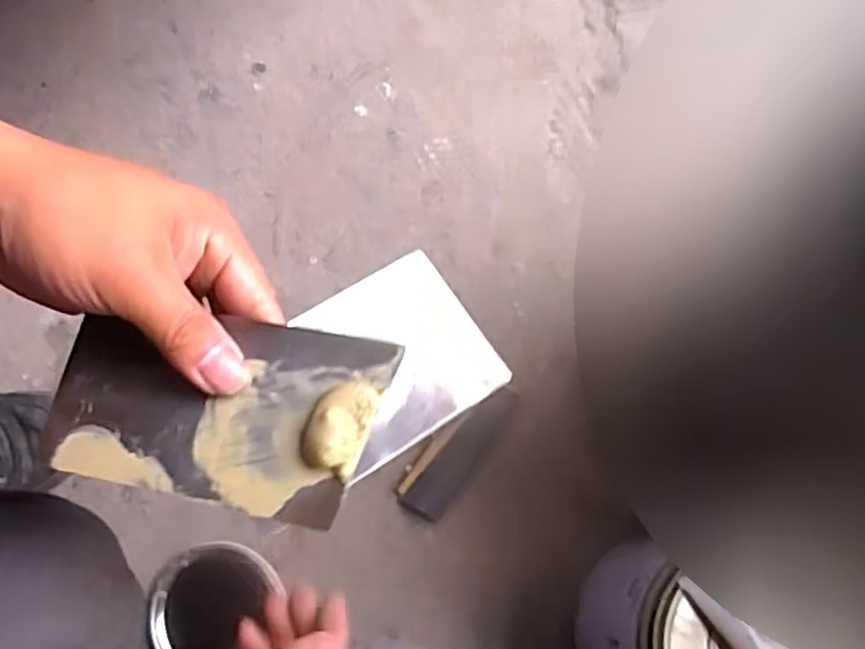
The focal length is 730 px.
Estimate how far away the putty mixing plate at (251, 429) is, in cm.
28.2
